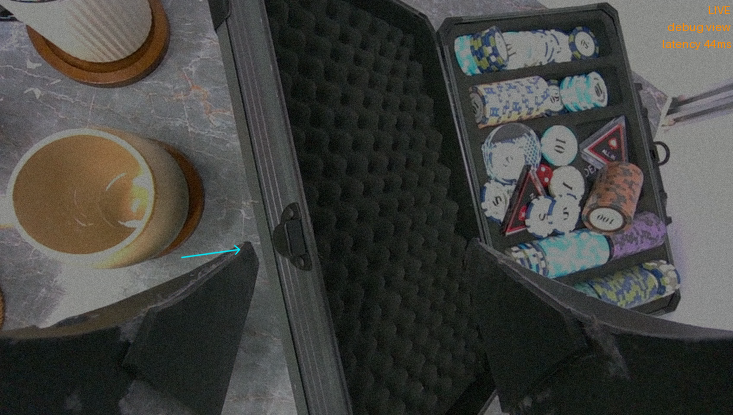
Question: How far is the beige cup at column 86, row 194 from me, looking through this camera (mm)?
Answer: 286

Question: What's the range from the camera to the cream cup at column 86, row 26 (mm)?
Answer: 268

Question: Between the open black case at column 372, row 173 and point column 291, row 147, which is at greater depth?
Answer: open black case at column 372, row 173

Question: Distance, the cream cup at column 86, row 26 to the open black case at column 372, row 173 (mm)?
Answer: 232

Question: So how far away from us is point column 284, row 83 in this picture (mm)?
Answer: 210

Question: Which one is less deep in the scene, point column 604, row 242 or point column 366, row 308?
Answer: point column 366, row 308

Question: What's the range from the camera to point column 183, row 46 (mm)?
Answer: 349

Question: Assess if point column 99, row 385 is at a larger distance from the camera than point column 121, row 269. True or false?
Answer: False

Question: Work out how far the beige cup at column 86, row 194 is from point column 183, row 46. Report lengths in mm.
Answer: 162

